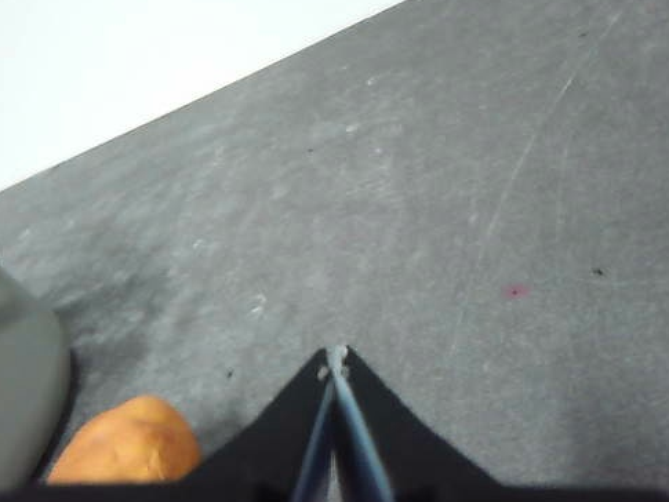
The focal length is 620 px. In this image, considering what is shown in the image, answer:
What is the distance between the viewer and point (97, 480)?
219 mm

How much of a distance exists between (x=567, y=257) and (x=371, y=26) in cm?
48.4

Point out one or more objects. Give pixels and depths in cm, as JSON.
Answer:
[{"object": "small oval orange-brown potato", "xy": [128, 446], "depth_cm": 22.7}]

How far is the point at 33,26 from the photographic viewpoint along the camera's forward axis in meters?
0.757

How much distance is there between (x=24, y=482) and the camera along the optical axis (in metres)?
0.331

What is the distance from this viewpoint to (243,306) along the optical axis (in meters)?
0.387

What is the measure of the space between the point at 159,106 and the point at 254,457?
79.5cm

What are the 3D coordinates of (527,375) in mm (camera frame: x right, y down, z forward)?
(78, 51, 253)

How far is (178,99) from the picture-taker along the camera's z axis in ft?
2.655

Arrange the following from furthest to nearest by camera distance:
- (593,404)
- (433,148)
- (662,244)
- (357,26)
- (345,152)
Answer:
(357,26), (345,152), (433,148), (662,244), (593,404)

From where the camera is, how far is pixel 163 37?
75.9 cm

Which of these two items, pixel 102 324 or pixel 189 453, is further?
pixel 102 324

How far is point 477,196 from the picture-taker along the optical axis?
0.360m

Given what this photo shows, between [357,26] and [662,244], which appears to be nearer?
[662,244]

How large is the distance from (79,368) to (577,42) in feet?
1.362

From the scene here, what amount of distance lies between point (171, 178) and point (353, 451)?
553mm

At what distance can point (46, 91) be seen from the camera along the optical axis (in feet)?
2.654

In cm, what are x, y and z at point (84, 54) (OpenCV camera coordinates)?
(-31.1, -24.5, 77.6)
